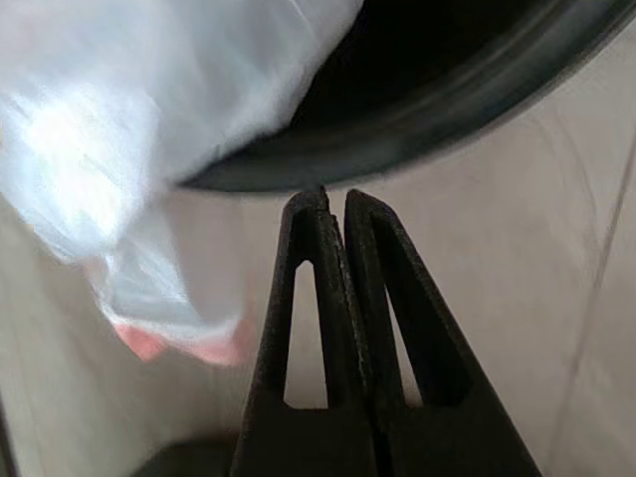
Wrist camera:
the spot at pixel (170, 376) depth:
0.66 m
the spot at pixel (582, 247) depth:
0.41 m
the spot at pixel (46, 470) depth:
0.88 m
